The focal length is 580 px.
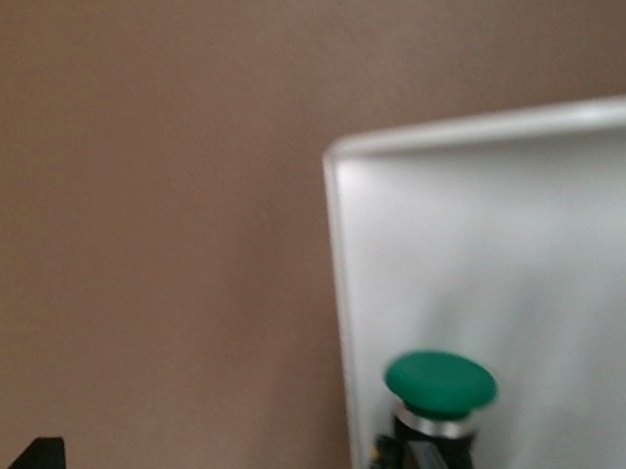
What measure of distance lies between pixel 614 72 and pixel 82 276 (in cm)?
29.7

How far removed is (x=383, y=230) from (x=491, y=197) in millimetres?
42

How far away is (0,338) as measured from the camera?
0.355 m

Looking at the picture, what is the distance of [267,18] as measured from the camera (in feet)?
0.957

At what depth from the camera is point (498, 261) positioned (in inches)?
8.82

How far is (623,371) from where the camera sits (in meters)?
0.220

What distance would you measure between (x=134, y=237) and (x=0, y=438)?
0.176 meters

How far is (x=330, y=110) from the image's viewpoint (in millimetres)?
292

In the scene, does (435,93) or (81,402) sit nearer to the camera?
(435,93)

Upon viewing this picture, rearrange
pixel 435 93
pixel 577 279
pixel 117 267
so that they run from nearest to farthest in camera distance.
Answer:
pixel 577 279, pixel 435 93, pixel 117 267

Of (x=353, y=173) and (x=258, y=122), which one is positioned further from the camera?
(x=258, y=122)

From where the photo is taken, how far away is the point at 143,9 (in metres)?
0.304

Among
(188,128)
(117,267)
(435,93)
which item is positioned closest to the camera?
(435,93)

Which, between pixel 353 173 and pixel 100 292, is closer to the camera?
pixel 353 173

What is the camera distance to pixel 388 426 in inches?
9.43

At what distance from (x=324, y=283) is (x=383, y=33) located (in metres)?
0.128

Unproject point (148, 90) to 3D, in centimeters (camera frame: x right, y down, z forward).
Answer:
(-9.0, -7.9, 31.0)

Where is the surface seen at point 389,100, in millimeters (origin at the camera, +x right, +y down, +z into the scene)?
(37, -65, 285)

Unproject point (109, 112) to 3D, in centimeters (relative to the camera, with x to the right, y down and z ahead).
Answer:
(-11.4, -6.8, 31.6)

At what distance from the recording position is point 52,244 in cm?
33.7

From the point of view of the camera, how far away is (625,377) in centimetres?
22.1

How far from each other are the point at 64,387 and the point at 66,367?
0.014 meters

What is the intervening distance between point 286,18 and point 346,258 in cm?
13.3
